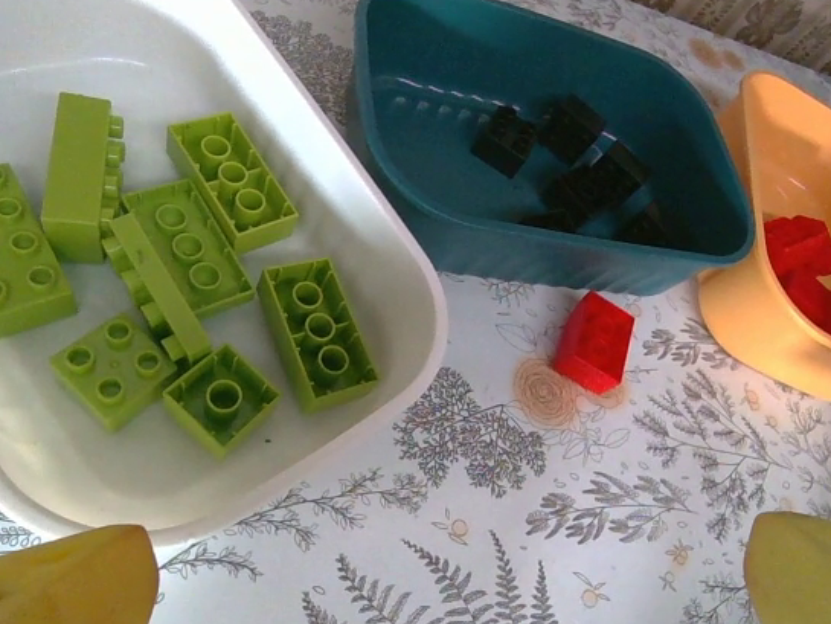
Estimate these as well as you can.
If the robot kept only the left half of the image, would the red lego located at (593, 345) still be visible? no
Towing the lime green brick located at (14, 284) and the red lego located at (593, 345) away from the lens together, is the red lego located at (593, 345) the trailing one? no
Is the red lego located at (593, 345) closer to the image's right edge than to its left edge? yes
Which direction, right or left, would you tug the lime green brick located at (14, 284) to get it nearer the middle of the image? right
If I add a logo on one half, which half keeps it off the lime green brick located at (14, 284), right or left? right
